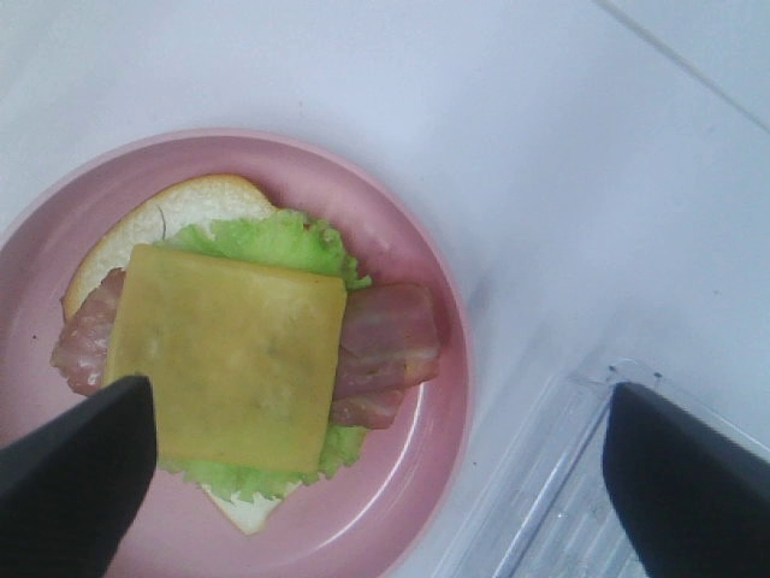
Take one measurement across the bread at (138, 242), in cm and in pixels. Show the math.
Physical size ≈ 7.8 cm
Endpoints: (74, 276), (251, 184)
Apparent size = sqrt((251 - 74)^2 + (276 - 184)^2) = 199 px
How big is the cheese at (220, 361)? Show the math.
Physical size ≈ 8.6 cm
Endpoints: (109, 343), (333, 381)
Apparent size = sqrt((333 - 109)^2 + (381 - 343)^2) = 227 px
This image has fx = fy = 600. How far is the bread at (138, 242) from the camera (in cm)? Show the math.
Distance from the camera = focal length * physical size / apparent size = 600 * 7.8 / 199 = 23.5 cm
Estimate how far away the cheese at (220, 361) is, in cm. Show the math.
Distance from the camera = focal length * physical size / apparent size = 600 * 8.6 / 227 = 22.7 cm
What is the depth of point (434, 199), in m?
0.28
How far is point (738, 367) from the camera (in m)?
0.31
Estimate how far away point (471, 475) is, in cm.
29.0
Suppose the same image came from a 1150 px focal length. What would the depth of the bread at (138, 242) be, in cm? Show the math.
Distance from the camera = focal length * physical size / apparent size = 1150 * 7.8 / 199 = 45.1 cm
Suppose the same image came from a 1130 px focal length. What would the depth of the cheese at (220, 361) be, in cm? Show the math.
Distance from the camera = focal length * physical size / apparent size = 1130 * 8.6 / 227 = 42.8 cm
